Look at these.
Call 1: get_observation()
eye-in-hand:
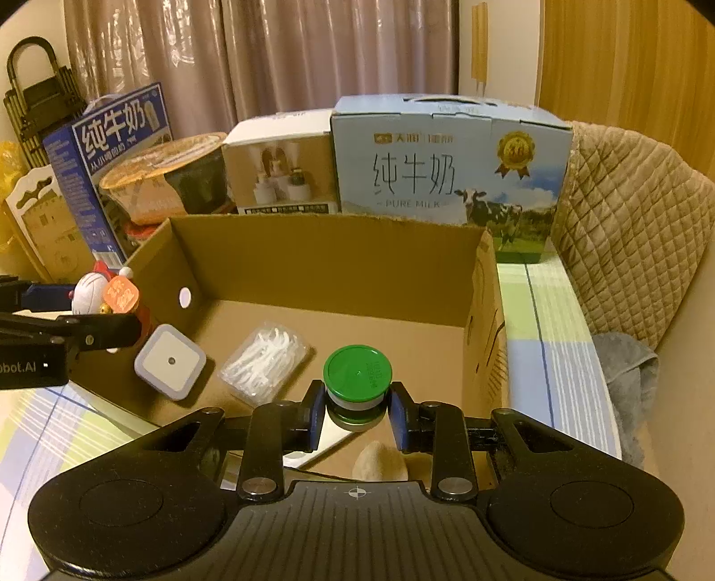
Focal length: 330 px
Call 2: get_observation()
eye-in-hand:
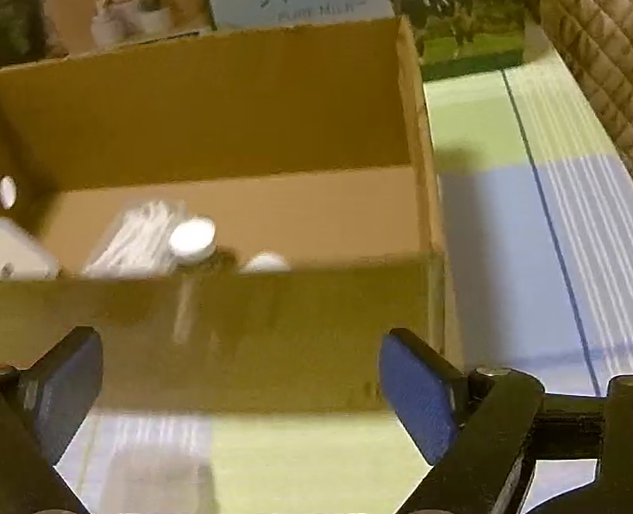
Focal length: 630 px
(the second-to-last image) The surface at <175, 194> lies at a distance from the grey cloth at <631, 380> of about 83 cm.
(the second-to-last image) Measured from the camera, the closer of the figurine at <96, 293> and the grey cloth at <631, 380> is the figurine.
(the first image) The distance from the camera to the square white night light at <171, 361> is 29 cm.
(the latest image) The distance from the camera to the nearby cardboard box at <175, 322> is 29 cm.
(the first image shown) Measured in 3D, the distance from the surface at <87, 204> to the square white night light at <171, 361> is 31 cm.
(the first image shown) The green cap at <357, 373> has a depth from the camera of 13 cm.
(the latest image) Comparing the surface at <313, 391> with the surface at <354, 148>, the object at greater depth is the surface at <354, 148>.
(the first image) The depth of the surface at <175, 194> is 35 cm.
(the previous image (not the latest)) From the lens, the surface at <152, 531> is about 4 cm away.
